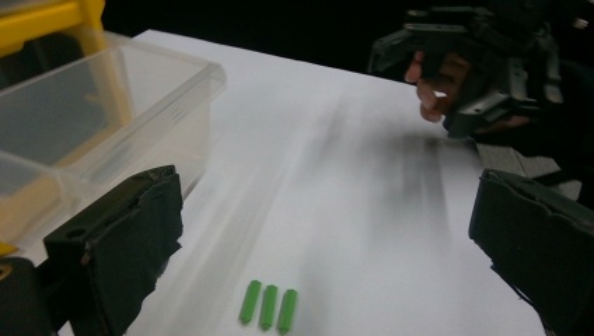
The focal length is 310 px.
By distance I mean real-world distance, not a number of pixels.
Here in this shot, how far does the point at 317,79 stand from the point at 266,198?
24.5cm

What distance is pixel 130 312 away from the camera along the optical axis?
0.222 feet

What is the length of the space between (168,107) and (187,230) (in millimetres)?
102

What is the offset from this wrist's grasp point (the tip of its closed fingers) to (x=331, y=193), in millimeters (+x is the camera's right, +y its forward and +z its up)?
(20, 152, -15)

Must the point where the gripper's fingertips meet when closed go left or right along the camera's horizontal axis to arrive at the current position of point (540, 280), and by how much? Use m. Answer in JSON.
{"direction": "right", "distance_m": 0.046}

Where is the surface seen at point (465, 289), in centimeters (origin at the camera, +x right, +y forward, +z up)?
(11.8, 21.1, -8.5)

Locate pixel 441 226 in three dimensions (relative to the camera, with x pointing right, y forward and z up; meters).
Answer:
(0.121, 0.253, -0.048)

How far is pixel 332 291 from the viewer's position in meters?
0.197

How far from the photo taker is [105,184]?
0.390 feet

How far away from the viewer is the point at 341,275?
207mm

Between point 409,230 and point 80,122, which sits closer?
point 80,122

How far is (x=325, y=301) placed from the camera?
0.191m

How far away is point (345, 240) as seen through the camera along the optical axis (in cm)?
23.0

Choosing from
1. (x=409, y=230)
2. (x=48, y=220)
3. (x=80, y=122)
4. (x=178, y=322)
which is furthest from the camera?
(x=409, y=230)

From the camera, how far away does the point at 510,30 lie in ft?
0.779

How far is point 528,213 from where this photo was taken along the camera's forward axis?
0.072m

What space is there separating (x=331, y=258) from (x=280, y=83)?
269mm

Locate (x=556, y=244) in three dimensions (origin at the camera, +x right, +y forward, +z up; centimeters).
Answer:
(5.7, 6.6, -1.7)

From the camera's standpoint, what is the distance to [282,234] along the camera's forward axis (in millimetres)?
226

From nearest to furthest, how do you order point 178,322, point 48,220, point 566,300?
1. point 566,300
2. point 48,220
3. point 178,322

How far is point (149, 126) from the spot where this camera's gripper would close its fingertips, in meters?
0.085

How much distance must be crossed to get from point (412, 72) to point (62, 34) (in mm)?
276

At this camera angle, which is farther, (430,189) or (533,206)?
(430,189)

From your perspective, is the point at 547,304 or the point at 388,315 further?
the point at 388,315

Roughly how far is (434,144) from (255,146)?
20.4 centimetres

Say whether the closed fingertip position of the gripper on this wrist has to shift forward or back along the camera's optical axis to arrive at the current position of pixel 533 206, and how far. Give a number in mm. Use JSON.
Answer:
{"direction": "back", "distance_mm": 43}

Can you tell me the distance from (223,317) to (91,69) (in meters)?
0.170
